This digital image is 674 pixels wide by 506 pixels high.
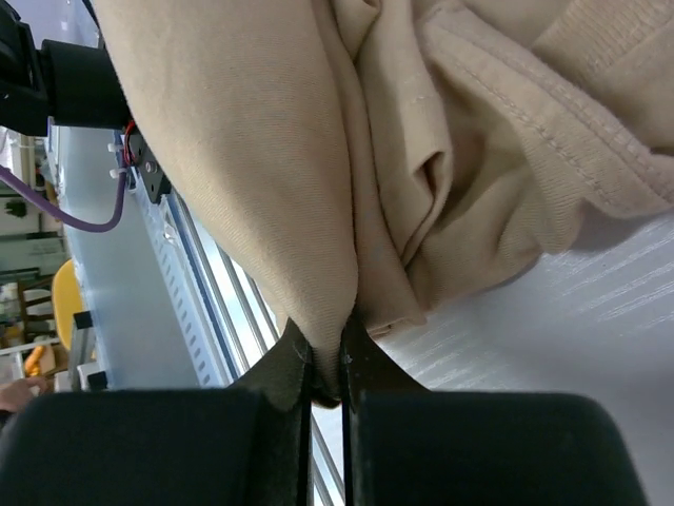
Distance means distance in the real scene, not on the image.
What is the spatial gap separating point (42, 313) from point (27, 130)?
578.1 centimetres

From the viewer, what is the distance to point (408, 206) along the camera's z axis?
5.11 inches

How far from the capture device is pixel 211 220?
116 mm

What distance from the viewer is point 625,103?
95 mm

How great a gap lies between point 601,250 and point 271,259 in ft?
0.28

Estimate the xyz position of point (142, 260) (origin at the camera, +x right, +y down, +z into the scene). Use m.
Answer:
(-0.192, 0.007, 0.410)

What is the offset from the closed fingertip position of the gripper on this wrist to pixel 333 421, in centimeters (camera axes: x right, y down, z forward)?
(0.1, 6.1, 5.1)

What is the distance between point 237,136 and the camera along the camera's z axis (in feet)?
0.37

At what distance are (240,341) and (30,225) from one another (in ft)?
24.00

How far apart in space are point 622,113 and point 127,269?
475mm

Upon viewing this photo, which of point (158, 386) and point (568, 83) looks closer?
point (568, 83)

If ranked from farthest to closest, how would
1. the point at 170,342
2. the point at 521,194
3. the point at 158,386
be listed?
the point at 158,386
the point at 170,342
the point at 521,194

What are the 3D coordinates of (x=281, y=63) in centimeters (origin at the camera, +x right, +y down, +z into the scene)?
(-1.5, -5.5, 11.8)

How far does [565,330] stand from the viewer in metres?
0.11

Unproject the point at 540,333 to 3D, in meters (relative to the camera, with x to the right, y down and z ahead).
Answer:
(0.059, 0.023, 0.117)

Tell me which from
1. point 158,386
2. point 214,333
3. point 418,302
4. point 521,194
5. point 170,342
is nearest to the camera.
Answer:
point 521,194

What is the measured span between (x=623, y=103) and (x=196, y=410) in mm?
111

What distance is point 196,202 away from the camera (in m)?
0.12

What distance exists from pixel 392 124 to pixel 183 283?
0.24m

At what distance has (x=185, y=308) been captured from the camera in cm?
32.7

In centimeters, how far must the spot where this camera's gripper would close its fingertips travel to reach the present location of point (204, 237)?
16.9

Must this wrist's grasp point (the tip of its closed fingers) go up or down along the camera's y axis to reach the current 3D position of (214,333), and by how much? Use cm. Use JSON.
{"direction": "down", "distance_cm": 3.5}

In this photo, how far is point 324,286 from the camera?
0.365 feet

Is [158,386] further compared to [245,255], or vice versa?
[158,386]

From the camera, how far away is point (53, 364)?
3.51 m

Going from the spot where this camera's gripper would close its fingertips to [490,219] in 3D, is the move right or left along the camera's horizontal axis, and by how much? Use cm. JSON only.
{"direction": "right", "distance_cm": 4.7}
